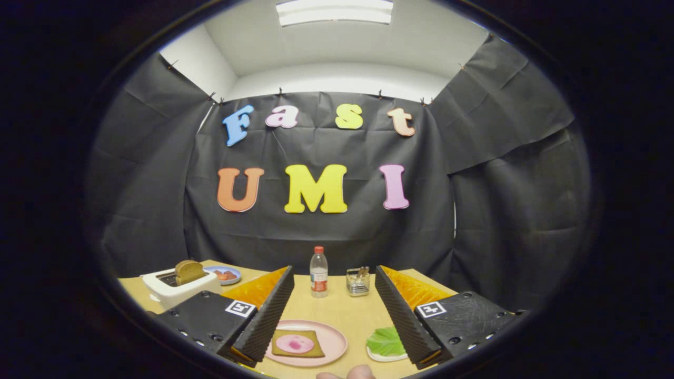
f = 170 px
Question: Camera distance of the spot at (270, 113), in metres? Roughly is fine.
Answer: Roughly 1.02 m from the viewpoint.

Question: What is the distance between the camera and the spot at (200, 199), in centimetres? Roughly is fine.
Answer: Depth: 78 cm.

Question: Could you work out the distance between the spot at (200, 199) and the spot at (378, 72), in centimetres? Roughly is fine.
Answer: Around 202 cm, point to point.

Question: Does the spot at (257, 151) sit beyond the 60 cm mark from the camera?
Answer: yes

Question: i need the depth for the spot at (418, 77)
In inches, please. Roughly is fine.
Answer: 52 in or so.

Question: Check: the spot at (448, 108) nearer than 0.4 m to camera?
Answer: no

